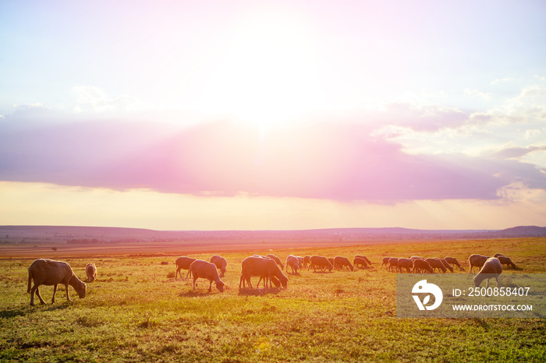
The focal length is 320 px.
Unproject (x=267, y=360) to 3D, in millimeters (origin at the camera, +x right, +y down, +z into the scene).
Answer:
(-185, 5659, 10133)

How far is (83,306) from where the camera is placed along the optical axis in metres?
17.3

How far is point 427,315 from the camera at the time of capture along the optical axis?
51.3 ft

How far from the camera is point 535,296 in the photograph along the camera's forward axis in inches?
787

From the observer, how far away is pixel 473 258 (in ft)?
111

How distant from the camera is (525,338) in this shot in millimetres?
12383

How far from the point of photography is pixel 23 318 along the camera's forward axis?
14195mm

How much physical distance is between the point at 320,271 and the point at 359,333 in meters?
29.6

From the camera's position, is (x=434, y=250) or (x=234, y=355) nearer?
(x=234, y=355)

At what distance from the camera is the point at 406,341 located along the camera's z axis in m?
12.0

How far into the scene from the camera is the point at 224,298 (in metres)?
19.5

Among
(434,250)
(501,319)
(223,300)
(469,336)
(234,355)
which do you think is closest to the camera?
(234,355)

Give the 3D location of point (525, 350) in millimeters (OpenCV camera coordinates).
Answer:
(8832, 5938, 11219)

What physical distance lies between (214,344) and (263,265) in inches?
542

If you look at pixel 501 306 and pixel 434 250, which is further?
pixel 434 250

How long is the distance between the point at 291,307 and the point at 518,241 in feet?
249

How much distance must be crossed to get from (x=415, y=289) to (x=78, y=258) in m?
75.7

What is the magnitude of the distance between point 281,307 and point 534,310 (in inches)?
510

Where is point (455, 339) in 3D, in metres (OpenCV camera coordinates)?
(7.00, 6.07, 12.33)

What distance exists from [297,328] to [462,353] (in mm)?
5898

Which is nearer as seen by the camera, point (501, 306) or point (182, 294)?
point (501, 306)

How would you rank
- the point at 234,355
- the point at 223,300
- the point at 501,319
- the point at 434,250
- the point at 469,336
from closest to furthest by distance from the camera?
the point at 234,355 < the point at 469,336 < the point at 501,319 < the point at 223,300 < the point at 434,250

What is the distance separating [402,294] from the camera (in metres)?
20.9
